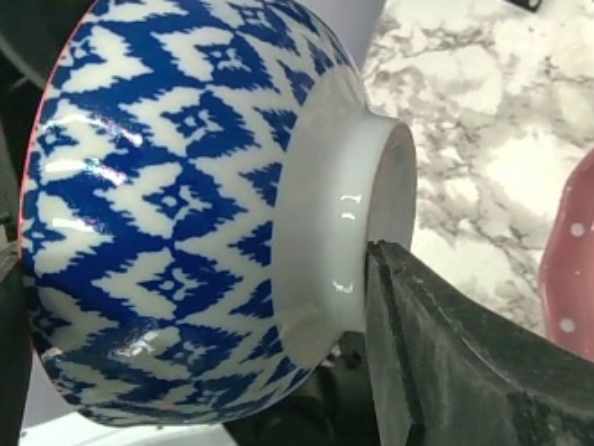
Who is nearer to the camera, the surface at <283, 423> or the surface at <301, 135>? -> the surface at <301, 135>
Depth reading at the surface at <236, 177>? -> roughly 130 mm
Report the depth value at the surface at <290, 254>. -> roughly 139 mm
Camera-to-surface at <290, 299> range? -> roughly 142 mm
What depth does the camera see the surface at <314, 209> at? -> roughly 142 mm
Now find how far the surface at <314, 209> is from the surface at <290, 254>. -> roughly 10 mm
